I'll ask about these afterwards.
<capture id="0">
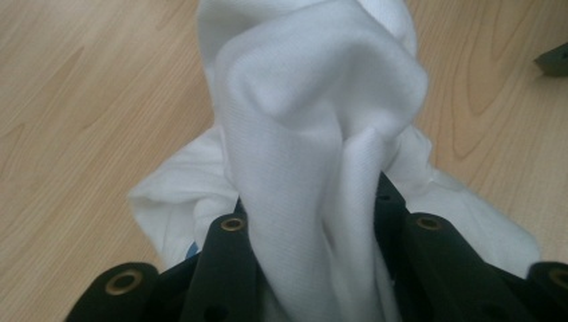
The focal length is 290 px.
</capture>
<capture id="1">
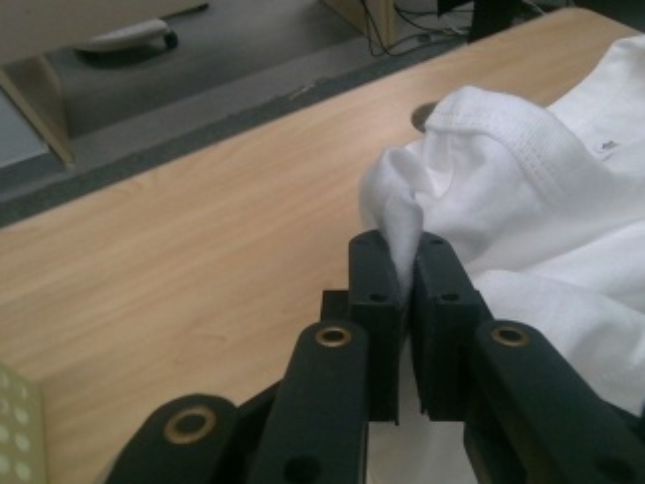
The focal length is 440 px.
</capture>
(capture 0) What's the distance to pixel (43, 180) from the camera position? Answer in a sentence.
The camera sees pixel (43, 180) at a depth of 19.0 cm.
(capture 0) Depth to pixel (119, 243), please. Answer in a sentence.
The photo places pixel (119, 243) at a depth of 16.7 cm.
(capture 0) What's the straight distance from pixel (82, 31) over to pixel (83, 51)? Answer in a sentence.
Measured in 3D, the distance from pixel (82, 31) to pixel (83, 51) is 2.2 cm.
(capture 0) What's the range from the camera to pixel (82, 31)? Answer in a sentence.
Looking through the camera, pixel (82, 31) is about 23.3 cm away.
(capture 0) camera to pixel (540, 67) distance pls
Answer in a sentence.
The depth of pixel (540, 67) is 15.5 cm.
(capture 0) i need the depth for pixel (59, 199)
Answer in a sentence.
Pixel (59, 199) is at a depth of 18.3 cm.
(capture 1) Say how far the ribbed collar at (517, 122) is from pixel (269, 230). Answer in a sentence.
Going straight from the ribbed collar at (517, 122) to pixel (269, 230) covers 21.9 cm.
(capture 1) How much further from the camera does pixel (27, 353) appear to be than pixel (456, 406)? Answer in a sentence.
The depth gap between pixel (456, 406) and the farther pixel (27, 353) is 20.8 cm.
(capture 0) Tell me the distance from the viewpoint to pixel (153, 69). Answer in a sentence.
Relative to the camera, pixel (153, 69) sits at a depth of 20.7 cm.
